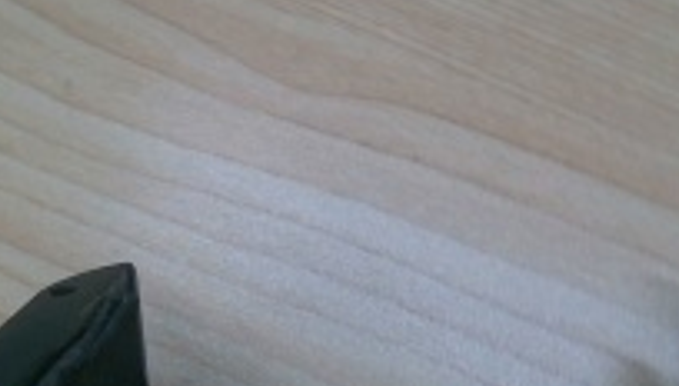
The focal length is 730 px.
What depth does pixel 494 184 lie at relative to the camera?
0.14 m

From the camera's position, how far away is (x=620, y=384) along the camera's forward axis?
0.391 ft

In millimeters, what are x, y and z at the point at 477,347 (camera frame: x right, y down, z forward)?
(24, 27, 122)

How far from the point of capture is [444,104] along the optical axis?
0.480ft

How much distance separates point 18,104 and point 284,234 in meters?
0.06

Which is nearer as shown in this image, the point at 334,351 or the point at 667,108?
the point at 334,351

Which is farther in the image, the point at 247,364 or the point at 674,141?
the point at 674,141

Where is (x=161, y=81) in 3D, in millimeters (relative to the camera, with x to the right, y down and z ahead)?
(-36, -22, 150)

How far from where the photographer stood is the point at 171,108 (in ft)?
0.48

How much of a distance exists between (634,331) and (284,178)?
6.9cm

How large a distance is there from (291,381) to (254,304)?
0.01 metres

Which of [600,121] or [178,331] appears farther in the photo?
[600,121]

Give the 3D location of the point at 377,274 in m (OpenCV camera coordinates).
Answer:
(0.007, 0.015, 0.129)

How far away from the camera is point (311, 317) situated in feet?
0.41

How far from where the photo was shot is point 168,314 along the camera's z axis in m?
0.13

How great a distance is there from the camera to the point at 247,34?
15.5 centimetres

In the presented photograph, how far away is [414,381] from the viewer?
12.0cm

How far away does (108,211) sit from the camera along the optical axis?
0.444 ft

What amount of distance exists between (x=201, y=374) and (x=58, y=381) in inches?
2.05

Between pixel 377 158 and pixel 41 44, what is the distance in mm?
74

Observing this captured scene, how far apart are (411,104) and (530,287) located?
0.04 m
